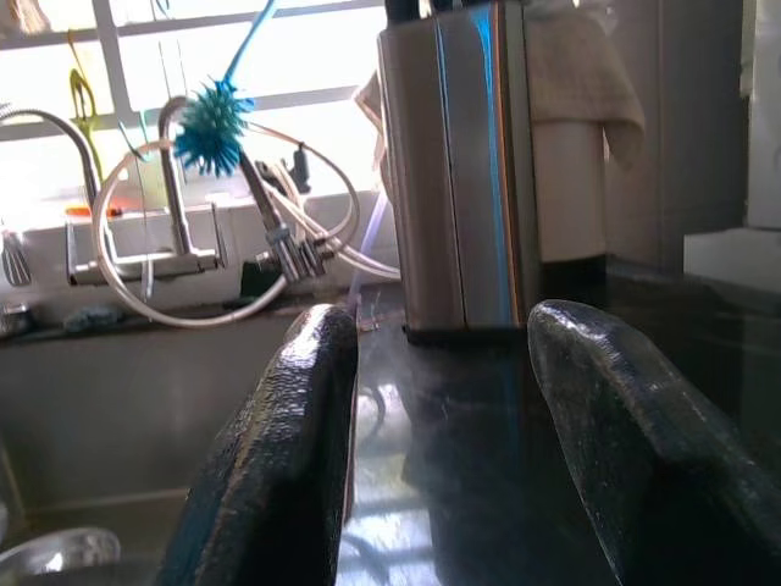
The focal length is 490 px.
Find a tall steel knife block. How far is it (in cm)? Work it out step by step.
Position in the image: (452, 66)
Edge pixels: (391, 177), (532, 165)
Apparent size = √((532 − 391)² + (177 − 165)²) = 142 px
Real size ≈ 11.0 cm
Distance from the camera = focal length × real size ÷ apparent size = 490 × 11.0 ÷ 142 = 38.0 cm
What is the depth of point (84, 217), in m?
0.660
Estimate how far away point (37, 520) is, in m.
0.618
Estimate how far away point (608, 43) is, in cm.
49.5
